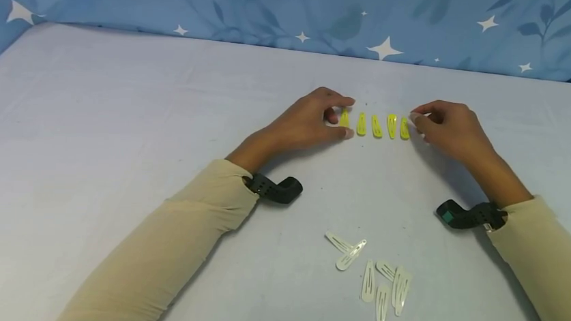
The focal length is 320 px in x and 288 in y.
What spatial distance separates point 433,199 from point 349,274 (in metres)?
0.150

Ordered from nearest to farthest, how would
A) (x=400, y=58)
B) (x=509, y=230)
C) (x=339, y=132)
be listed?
(x=509, y=230), (x=339, y=132), (x=400, y=58)

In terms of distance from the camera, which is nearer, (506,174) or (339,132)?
(506,174)

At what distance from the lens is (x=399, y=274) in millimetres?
357

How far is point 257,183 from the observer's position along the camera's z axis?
0.380 meters

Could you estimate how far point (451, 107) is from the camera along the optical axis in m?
0.391

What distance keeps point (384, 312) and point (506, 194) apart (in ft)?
0.631

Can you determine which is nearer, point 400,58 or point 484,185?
point 484,185

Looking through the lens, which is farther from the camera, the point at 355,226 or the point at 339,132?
the point at 339,132

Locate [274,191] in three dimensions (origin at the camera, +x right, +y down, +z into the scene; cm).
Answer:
(-1.2, 3.9, 38.5)

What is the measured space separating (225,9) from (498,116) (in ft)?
1.582

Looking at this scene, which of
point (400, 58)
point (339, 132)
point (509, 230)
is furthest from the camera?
point (400, 58)

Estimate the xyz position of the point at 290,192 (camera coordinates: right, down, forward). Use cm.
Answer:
(0.7, 4.2, 39.5)

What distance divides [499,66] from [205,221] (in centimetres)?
53.6

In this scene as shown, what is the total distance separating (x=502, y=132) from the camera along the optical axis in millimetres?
458

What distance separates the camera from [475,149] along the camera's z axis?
352 millimetres

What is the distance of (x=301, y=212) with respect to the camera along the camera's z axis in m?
0.402

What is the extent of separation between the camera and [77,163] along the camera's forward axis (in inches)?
17.06

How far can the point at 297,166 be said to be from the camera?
17.09 inches

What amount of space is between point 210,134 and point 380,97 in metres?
0.269

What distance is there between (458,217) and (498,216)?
0.138ft

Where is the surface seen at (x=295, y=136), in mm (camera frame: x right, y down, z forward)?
(13, -33, 386)

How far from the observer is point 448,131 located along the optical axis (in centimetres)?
37.6
